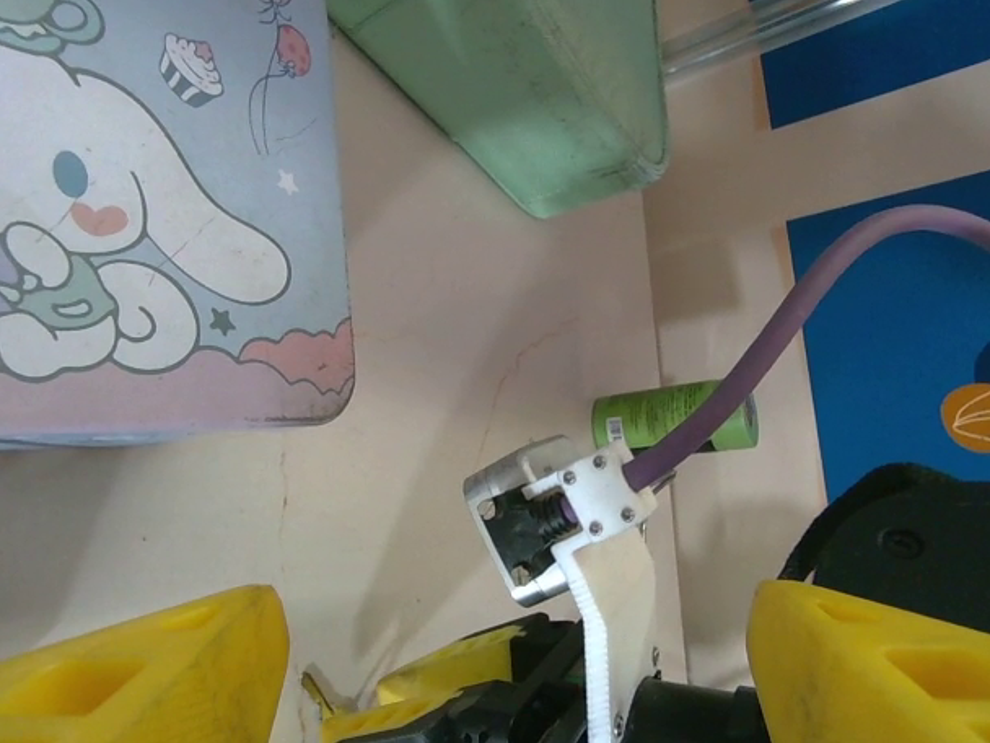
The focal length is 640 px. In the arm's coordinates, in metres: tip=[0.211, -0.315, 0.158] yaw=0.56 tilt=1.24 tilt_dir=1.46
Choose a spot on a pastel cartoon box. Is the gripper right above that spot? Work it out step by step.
Pastel cartoon box: at (166, 292)
Where the gripper would land: (32, 614)
Gap right in the image ≈ -0.025 m (measured parallel to the ground, though from here the point appears right of the landing spot)
Gap up in the image ≈ 0.058 m
Image right, in the arm's axes = (cos(yaw), sin(yaw)) = (cos(0.56), sin(0.56)) = (0.847, 0.531)
Image up, in the arm's axes = (-sin(yaw), cos(yaw)) = (-0.531, 0.847)
Move = gap right * image right + gap up * image up = -0.025 * (0.847, 0.531) + 0.058 * (-0.531, 0.847) = (-0.052, 0.036) m
Goal = tip + move = (0.211, -0.315) + (-0.052, 0.036) = (0.159, -0.279) m
Distance to move = sqrt((-0.052)^2 + 0.036^2) = 0.063 m
Lined up (within 0.02 m)? 0.063 >= 0.02, so no
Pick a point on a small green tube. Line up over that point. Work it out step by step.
Small green tube: at (640, 417)
Where the gripper would land: (32, 614)
Gap right in the image ≈ 0.333 m
Gap up in the image ≈ 0.131 m
Image right, in the arm's axes = (cos(yaw), sin(yaw)) = (cos(0.56), sin(0.56)) = (0.847, 0.531)
Image up, in the arm's axes = (-sin(yaw), cos(yaw)) = (-0.531, 0.847)
Move = gap right * image right + gap up * image up = 0.333 * (0.847, 0.531) + 0.131 * (-0.531, 0.847) = (0.212, 0.288) m
Goal = tip + move = (0.211, -0.315) + (0.212, 0.288) = (0.423, -0.027) m
Distance to move = sqrt(0.212^2 + 0.288^2) = 0.358 m
Lined up to begin with (within 0.02 m)? 0.358 >= 0.02, so no
